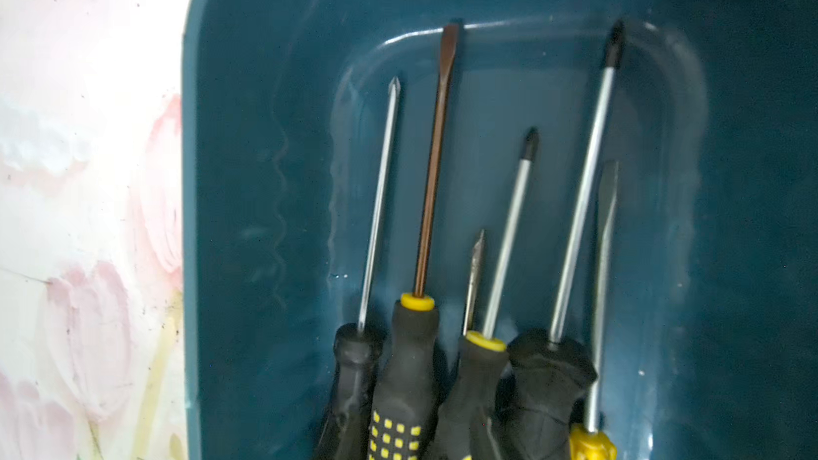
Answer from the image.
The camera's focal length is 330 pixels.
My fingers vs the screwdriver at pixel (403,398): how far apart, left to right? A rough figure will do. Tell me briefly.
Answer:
3 mm left, approximately.
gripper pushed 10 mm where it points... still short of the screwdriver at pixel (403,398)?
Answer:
Yes.
